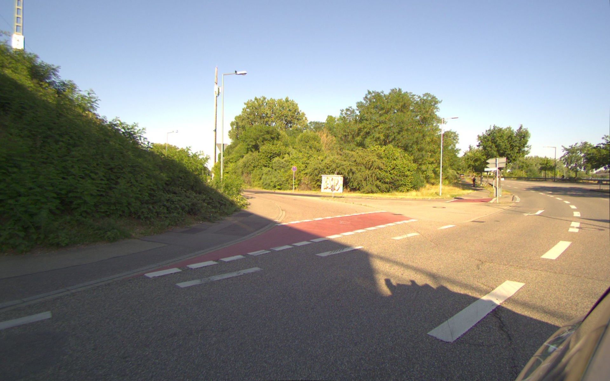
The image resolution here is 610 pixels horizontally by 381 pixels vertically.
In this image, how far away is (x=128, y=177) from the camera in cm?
959

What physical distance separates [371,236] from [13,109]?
10.8 metres

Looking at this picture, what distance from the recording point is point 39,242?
248 inches

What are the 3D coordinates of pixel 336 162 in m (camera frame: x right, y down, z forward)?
(4.28, -2.83, 37.30)

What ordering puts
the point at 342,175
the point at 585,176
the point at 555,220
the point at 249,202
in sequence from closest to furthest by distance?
the point at 555,220
the point at 249,202
the point at 342,175
the point at 585,176

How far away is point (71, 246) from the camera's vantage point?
660 cm

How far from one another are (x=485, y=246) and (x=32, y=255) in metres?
9.64

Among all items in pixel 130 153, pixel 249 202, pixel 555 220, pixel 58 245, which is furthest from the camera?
pixel 249 202

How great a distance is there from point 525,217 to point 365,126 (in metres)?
38.3

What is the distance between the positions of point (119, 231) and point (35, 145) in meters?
3.63

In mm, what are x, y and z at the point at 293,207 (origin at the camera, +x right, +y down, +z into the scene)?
(-403, 1039, 16536)

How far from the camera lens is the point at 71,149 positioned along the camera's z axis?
8.79 metres

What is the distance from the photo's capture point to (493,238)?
868 centimetres

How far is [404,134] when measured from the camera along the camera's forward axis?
4447 cm

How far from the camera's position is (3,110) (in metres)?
9.77

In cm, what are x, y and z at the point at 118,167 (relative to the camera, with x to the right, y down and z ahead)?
(-538, -55, 931)

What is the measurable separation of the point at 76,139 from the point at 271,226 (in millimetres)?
6295

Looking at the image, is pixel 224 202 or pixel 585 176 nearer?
pixel 224 202

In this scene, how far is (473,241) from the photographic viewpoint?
27.2ft

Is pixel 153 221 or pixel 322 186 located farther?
pixel 322 186

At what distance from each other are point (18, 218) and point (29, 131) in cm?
302

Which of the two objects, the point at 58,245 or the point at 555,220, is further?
the point at 555,220

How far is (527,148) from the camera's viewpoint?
36.9 meters
